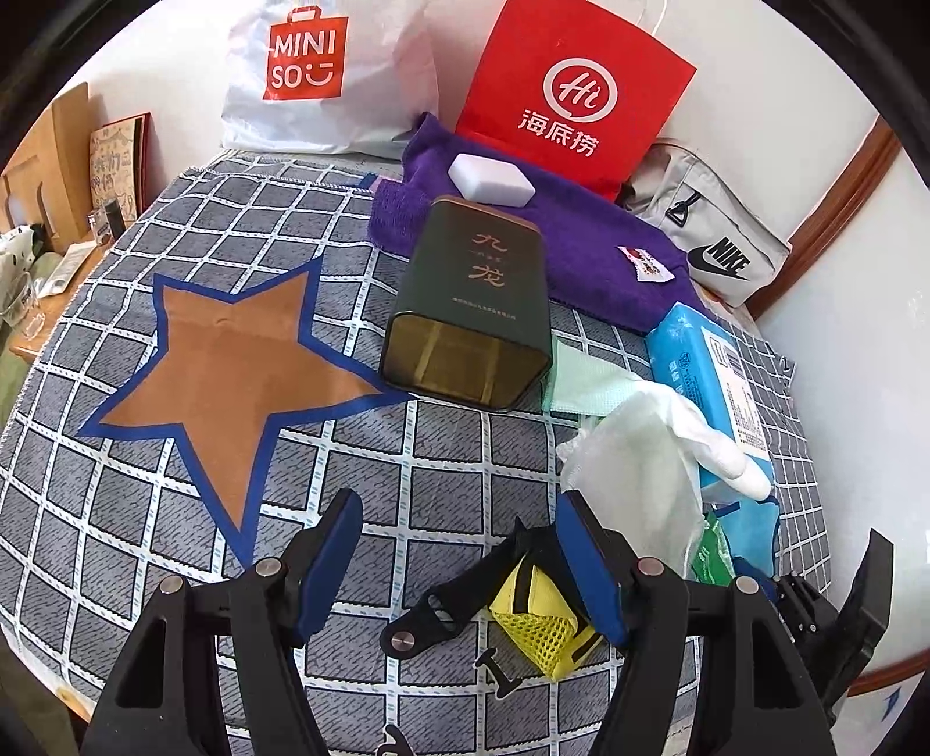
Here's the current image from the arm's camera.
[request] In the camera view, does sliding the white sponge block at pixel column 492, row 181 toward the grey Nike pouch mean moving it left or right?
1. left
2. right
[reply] 2.
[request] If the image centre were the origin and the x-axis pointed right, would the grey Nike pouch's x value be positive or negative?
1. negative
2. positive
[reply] 2.
